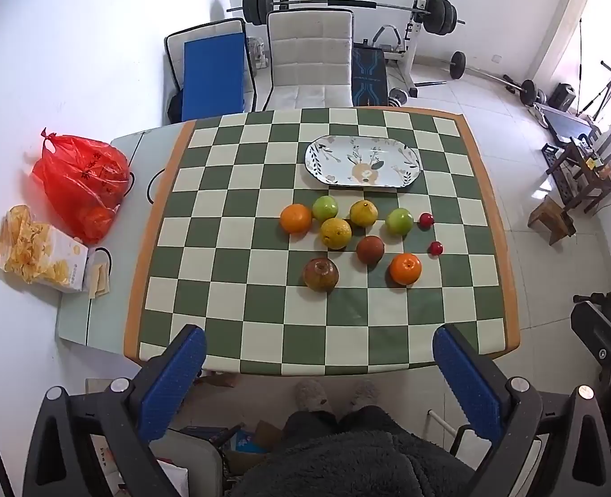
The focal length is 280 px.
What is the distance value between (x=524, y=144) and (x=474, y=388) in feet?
8.20

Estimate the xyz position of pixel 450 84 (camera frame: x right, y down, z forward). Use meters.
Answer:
(1.291, -1.480, 1.898)

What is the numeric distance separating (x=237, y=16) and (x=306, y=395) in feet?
8.42

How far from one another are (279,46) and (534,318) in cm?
196.0

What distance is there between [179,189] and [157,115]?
2.386 ft

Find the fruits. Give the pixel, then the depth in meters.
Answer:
(336,233), 0.508 meters

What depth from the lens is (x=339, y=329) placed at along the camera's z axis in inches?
19.36

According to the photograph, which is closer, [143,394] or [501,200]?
[143,394]

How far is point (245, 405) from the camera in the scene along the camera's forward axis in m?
1.08

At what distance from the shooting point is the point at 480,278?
509mm

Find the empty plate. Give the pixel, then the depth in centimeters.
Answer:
(363, 161), 62.9 centimeters

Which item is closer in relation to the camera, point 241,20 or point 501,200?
point 241,20

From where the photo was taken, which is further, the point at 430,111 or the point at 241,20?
the point at 241,20

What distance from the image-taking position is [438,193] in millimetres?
596

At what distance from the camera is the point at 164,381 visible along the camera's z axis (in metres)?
0.08

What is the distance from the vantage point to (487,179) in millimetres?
608

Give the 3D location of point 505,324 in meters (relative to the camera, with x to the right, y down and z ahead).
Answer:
(0.431, 0.168, 0.466)

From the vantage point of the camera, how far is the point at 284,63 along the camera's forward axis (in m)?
1.12

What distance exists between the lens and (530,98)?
66.87 inches
